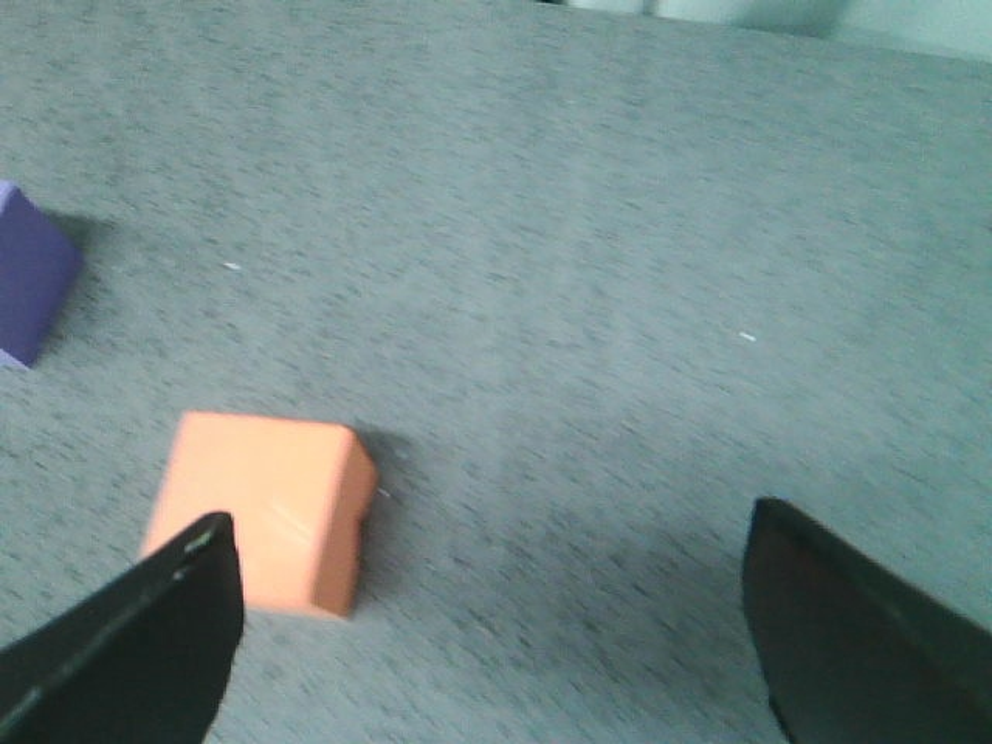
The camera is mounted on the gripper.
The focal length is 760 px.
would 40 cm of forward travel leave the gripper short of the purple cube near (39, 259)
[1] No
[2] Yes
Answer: [1]
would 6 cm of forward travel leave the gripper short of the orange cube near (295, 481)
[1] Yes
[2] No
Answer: [1]
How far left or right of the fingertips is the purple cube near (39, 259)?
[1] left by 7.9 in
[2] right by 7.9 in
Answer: [1]
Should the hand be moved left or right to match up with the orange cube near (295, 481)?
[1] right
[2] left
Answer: [2]
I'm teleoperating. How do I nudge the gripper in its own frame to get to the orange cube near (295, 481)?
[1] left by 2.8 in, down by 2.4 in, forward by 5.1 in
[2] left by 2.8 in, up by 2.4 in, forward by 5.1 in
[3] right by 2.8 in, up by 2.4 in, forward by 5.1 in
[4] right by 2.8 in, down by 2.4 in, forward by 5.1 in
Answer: [1]
